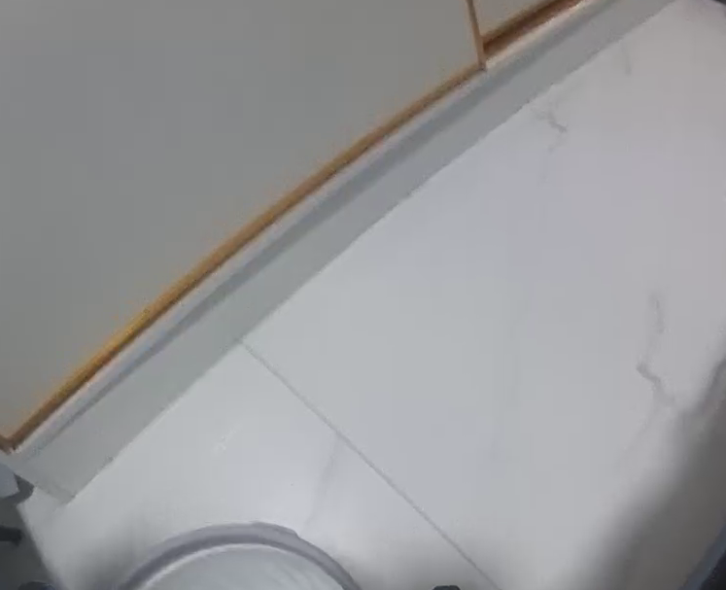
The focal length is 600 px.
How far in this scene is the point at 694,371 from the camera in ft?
1.861

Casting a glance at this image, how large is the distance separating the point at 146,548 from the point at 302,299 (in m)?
0.349

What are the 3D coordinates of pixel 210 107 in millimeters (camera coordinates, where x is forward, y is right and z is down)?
(545, -136, -185)

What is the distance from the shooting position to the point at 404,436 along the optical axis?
1.955 ft

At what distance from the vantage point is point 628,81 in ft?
2.922

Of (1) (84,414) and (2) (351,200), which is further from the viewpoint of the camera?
(2) (351,200)

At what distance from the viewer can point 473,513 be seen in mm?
531

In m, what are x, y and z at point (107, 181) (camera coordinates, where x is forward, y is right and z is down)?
(0.505, -0.224, -0.112)

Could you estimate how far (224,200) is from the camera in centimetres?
61.0

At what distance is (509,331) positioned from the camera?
25.44 inches

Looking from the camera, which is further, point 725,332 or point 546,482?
point 725,332

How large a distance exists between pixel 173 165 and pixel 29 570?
1.636 feet

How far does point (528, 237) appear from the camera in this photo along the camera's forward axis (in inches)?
28.46

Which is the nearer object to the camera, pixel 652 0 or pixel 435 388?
pixel 435 388

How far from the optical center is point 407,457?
0.581 metres

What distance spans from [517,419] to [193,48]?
465 millimetres

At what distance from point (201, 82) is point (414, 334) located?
1.141 feet

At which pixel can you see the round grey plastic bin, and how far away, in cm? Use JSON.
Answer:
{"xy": [131, 587], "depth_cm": 32.0}
